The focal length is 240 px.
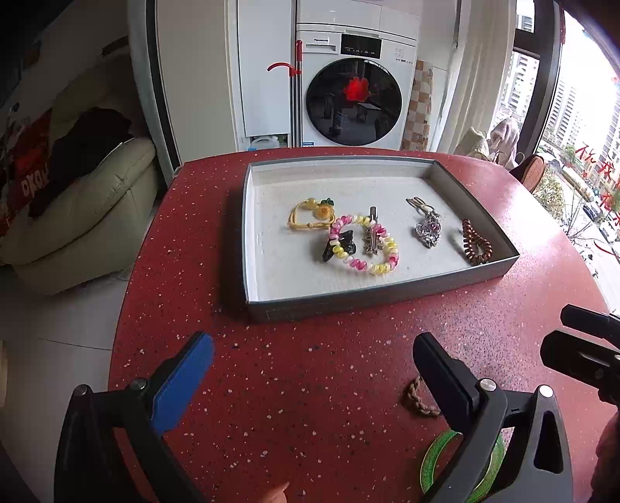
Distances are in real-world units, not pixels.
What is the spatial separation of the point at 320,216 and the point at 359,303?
0.118 meters

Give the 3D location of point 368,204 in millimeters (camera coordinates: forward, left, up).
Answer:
(285, -69, 75)

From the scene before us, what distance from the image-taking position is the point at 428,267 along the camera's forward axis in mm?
223

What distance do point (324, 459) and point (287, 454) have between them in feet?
0.083

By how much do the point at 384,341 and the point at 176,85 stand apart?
97.4 centimetres

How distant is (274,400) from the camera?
149 millimetres

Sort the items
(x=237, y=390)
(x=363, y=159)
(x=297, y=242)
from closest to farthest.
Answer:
(x=237, y=390) < (x=297, y=242) < (x=363, y=159)

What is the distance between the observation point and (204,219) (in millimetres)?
272

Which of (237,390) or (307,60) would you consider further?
(307,60)

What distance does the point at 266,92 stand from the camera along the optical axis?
915 millimetres

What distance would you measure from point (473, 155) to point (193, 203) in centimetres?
94.3

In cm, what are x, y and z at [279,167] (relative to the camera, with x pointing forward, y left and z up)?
(29.7, 4.4, 12.8)

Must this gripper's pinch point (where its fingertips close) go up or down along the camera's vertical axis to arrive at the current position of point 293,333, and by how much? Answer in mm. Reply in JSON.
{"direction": "down", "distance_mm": 20}

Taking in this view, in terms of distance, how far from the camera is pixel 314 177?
1.040 ft

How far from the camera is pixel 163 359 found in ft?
0.531

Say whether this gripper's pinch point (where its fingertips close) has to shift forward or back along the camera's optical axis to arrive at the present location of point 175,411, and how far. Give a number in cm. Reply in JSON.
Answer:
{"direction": "back", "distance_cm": 6.5}

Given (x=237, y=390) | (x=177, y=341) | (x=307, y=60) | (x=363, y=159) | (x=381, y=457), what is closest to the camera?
(x=381, y=457)

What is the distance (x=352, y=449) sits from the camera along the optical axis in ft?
0.412

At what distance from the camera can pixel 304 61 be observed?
784 millimetres

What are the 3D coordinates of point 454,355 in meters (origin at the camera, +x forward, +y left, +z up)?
(0.167, -0.121, -0.078)

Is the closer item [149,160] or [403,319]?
[403,319]

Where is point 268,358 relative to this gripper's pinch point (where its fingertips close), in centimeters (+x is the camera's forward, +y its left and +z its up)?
(3.9, 3.3, -3.6)

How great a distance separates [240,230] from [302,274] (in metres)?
0.096

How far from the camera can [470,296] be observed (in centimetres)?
20.5

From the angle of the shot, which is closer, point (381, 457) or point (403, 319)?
point (381, 457)

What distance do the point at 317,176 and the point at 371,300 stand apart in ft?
0.673

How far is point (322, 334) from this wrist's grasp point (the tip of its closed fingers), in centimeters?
5.7
